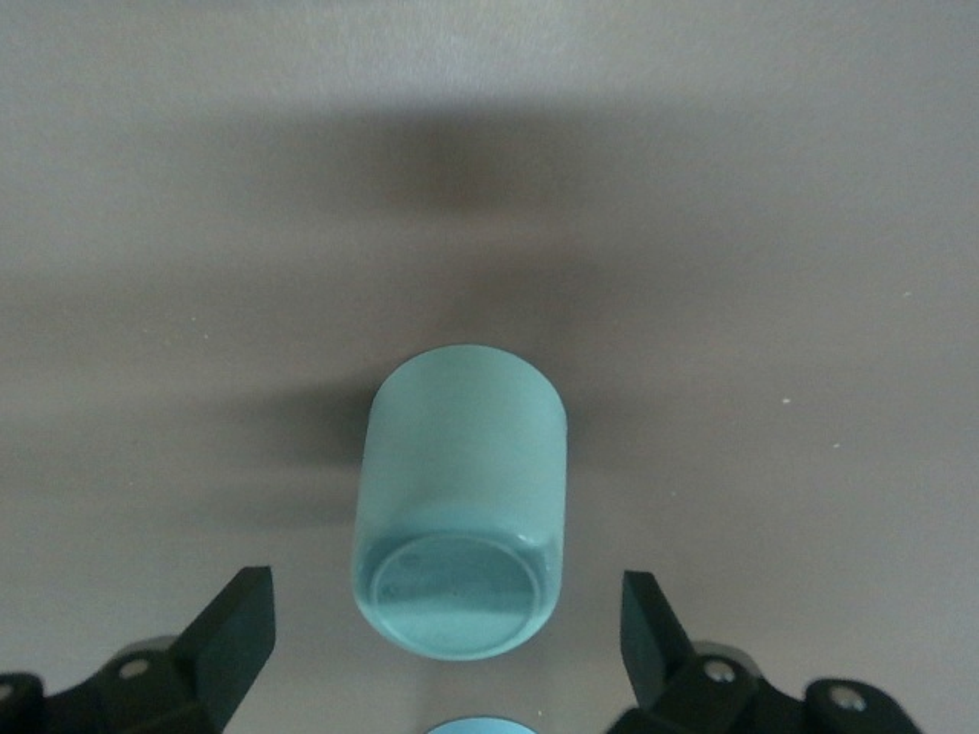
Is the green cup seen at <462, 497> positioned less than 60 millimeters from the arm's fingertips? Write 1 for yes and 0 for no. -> 1
